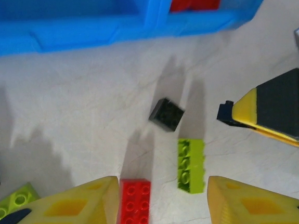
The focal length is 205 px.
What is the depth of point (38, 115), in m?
0.206
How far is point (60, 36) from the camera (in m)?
0.182
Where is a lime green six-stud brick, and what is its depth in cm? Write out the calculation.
Location: (191, 165)
Opposite edges: (191, 138), (191, 193)
Apparent size = 193 - 138 = 55 px
Physical size: about 6.2 cm
Depth = focal length * physical size / apparent size = 205 * 6.2 / 55 = 23.1 cm
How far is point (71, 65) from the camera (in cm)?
22.5
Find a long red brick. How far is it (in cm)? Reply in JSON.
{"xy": [134, 205], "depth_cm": 21.4}
